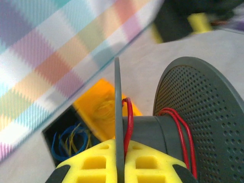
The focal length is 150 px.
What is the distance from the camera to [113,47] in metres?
0.62

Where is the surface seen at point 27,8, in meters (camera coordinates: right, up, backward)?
(-0.240, 0.216, -0.386)

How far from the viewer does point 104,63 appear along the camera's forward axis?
24.95 inches

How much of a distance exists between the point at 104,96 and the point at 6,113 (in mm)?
320

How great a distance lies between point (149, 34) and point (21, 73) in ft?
1.63

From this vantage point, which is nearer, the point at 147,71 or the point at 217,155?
the point at 217,155

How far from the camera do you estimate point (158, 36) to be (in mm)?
218

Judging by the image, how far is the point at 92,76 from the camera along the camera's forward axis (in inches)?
24.67

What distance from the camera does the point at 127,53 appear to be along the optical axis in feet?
2.00

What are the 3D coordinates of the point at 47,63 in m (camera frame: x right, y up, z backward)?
(-0.237, 0.092, -0.485)

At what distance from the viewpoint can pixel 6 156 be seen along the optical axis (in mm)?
550

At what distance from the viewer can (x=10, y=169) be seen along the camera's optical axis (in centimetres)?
49.6

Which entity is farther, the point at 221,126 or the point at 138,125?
the point at 138,125

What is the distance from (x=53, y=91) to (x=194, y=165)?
0.53 metres

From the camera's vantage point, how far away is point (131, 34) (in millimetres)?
650

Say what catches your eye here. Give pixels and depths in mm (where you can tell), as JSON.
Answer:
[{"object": "dark grey round plastic spool", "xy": [206, 126], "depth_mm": 104}, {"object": "thin red-orange wire", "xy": [128, 124]}]

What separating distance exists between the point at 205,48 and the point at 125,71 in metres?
0.28
